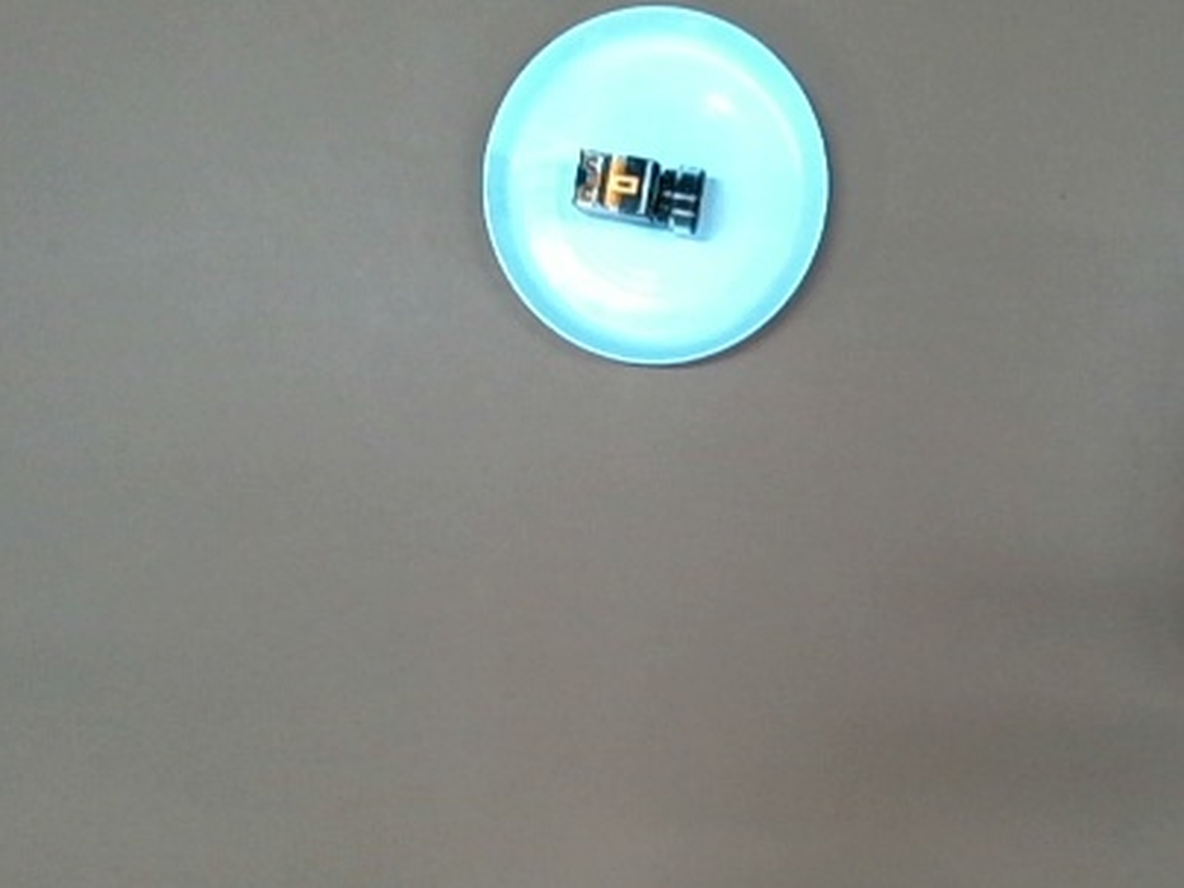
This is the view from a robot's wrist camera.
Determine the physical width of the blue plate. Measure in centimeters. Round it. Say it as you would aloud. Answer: Eighteen centimetres.
